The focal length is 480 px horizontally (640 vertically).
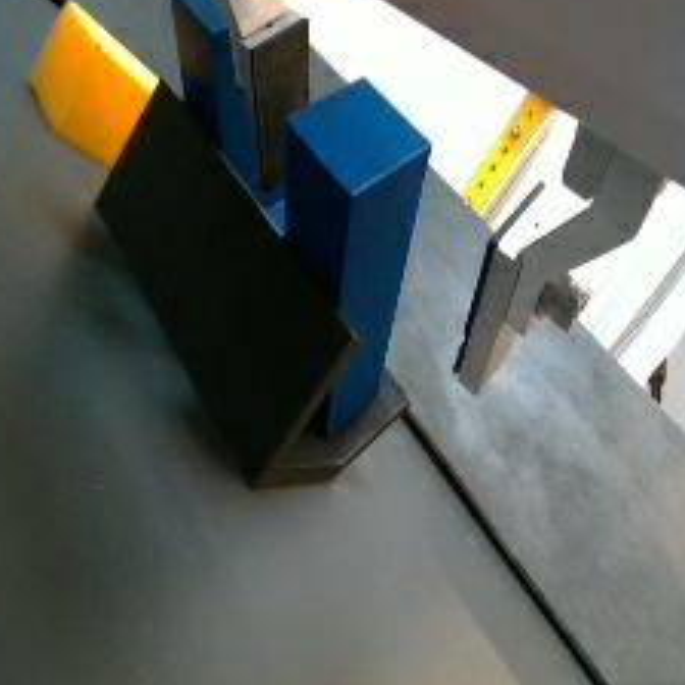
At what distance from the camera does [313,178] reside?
0.438 ft

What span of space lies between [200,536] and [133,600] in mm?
27

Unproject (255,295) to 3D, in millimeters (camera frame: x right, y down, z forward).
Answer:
(-28, -12, 157)

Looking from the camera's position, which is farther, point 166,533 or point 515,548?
point 515,548

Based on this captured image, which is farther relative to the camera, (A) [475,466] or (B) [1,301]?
(A) [475,466]

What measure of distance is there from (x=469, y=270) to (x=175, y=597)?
398 millimetres

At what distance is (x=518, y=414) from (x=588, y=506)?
71mm

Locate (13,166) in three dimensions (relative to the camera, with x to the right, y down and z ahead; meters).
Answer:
(-0.117, -0.047, 0.168)

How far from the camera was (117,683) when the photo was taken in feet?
0.263

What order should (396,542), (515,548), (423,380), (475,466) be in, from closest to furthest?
(396,542)
(515,548)
(475,466)
(423,380)

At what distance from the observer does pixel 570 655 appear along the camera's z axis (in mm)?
305

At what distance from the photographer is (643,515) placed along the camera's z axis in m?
0.357

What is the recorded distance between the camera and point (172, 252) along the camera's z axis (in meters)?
0.175

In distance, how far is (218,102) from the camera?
0.546 ft

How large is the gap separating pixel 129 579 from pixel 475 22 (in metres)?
0.098

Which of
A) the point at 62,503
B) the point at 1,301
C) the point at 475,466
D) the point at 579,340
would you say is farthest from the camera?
the point at 579,340

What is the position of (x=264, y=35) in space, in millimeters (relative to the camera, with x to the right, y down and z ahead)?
(-22, -65, 135)

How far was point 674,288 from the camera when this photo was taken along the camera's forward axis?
18.33 inches

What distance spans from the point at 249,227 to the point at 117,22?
37.9 centimetres

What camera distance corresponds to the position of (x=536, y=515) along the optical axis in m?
0.345

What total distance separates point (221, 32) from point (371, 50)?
0.551m

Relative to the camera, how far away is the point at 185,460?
13.4 centimetres

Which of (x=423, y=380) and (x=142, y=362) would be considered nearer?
(x=142, y=362)
